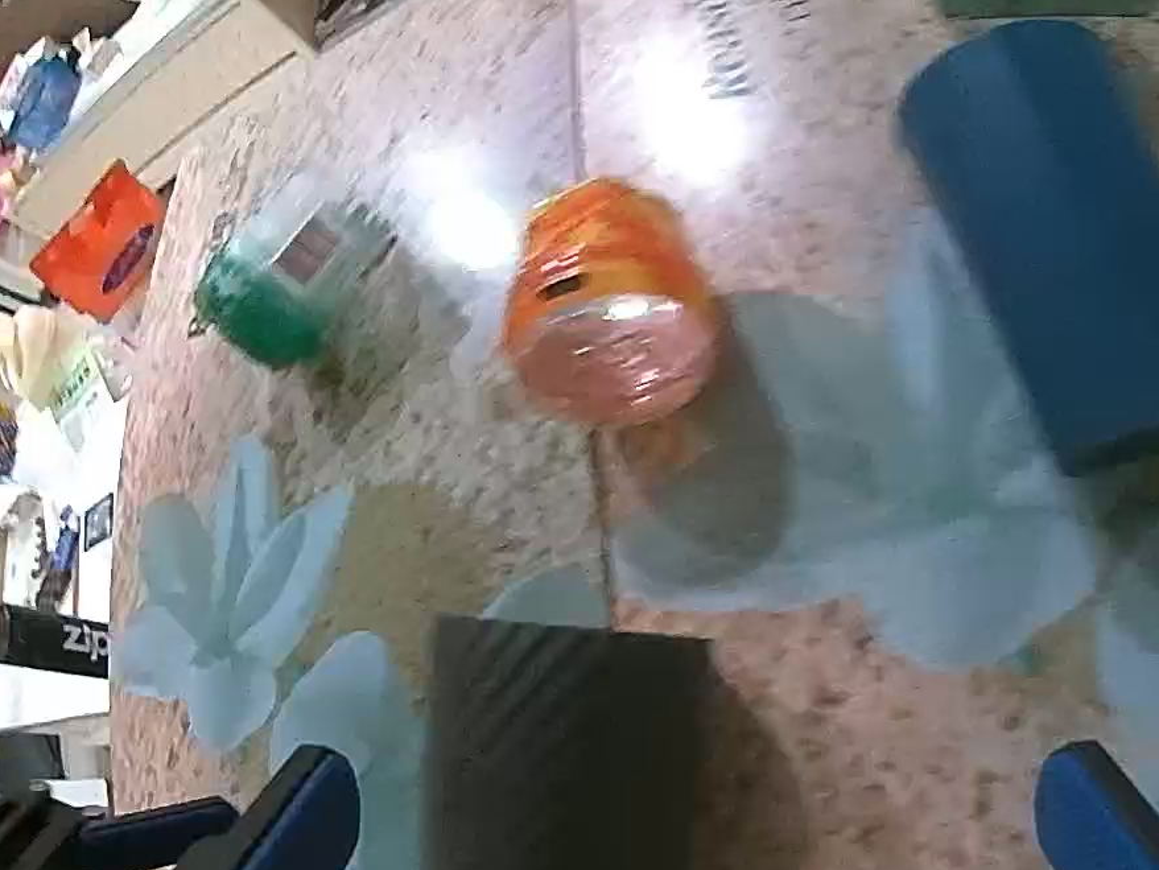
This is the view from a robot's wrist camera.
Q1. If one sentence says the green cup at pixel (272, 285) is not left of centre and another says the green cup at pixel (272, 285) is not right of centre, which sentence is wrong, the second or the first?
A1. the first

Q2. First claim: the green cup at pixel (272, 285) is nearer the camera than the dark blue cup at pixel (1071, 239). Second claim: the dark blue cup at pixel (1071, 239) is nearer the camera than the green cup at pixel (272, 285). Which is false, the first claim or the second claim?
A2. the first claim

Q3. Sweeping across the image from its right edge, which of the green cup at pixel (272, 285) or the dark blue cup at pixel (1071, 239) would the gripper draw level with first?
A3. the dark blue cup

